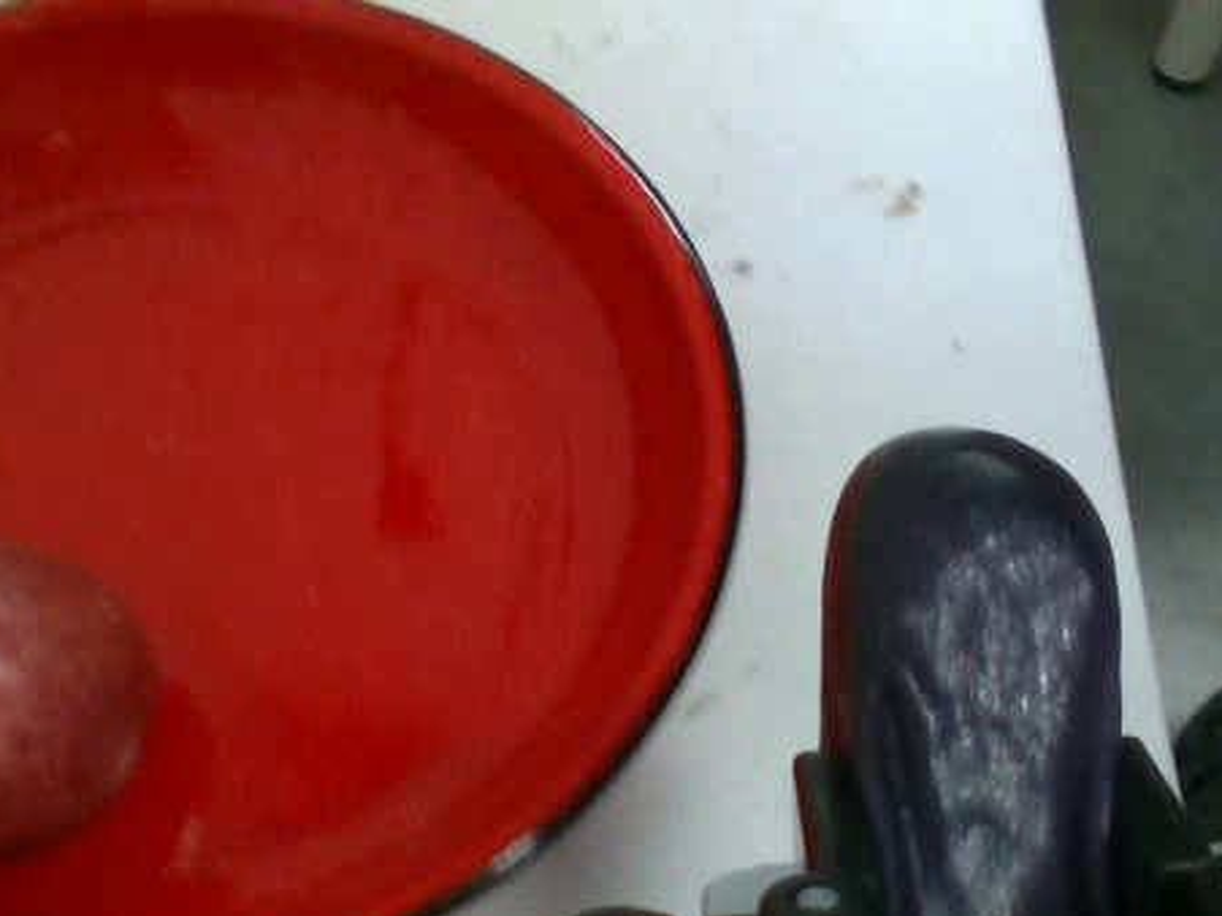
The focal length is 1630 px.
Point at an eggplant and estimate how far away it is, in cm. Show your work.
Location: (998, 787)
Endpoints: (842, 768), (1118, 756)
Apparent span = sqrt((1118 - 842)^2 + (768 - 756)^2) = 276 px
Real span ≈ 3.1 cm
Depth = focal length * real span / apparent span = 1630 * 3.1 / 276 = 18.3 cm
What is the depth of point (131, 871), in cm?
33.5
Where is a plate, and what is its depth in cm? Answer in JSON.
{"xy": [383, 407], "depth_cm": 38.4}
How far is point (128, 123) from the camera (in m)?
0.39
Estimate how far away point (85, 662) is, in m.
0.30
